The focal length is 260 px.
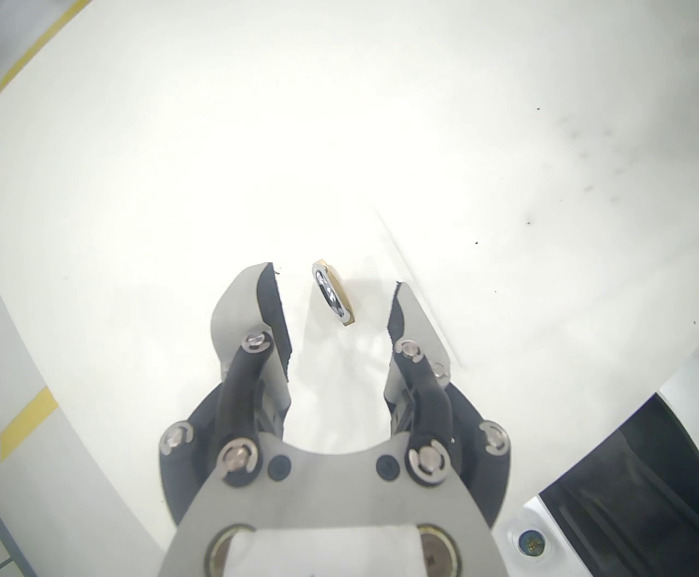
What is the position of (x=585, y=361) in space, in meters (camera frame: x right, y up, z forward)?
(0.180, -0.054, 0.181)

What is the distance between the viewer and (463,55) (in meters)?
0.191

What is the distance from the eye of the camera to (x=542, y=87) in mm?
184

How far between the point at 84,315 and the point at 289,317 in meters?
0.184

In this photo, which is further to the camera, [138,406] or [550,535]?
[550,535]

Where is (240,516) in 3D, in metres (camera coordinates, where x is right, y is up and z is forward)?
(-0.021, -0.049, 0.053)

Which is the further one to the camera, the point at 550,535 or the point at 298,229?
the point at 550,535

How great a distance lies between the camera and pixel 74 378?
21.5cm

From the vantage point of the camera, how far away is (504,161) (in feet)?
0.609

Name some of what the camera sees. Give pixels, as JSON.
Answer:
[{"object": "padlock", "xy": [333, 293]}]

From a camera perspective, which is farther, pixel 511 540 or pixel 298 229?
pixel 511 540

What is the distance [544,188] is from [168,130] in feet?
0.997

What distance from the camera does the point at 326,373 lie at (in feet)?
0.646

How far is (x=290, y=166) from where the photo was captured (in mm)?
203

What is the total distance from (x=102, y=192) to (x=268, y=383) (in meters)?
0.257

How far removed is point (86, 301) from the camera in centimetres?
21.6

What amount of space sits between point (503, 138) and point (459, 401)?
19.8 centimetres

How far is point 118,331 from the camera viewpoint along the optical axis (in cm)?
21.2
